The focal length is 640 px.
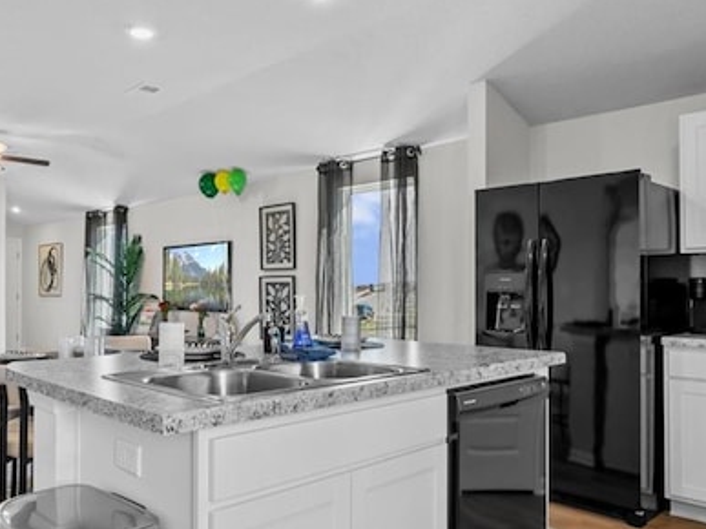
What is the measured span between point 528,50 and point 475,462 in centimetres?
272

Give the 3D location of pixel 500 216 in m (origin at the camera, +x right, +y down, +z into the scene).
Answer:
(0.88, -0.29, 4.03)

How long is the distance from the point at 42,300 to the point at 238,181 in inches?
240

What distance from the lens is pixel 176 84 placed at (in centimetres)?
469

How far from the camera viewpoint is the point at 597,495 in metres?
3.60

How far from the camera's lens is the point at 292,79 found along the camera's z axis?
4694 mm

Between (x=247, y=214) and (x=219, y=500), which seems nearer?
(x=219, y=500)

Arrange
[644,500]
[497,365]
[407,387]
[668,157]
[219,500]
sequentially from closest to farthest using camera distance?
[219,500], [407,387], [497,365], [644,500], [668,157]

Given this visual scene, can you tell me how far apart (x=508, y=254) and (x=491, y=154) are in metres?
0.78

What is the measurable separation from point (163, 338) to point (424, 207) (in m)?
4.04

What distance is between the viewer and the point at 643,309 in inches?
140

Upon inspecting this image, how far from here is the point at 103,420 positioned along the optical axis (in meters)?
1.70

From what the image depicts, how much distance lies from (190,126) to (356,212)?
1.78 meters

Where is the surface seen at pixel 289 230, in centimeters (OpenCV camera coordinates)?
(-71, -36, 698)

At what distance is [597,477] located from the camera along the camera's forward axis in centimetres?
359

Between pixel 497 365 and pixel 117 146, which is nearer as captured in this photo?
pixel 497 365

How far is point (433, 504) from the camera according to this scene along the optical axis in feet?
6.61

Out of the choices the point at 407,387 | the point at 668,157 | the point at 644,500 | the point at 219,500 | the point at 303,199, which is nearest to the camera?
the point at 219,500

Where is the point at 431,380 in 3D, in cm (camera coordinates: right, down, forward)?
(23, 36, 199)

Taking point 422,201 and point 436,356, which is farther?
point 422,201

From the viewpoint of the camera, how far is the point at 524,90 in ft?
14.8

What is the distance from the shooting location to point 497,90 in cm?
451

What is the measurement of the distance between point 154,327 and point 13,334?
4.75 meters
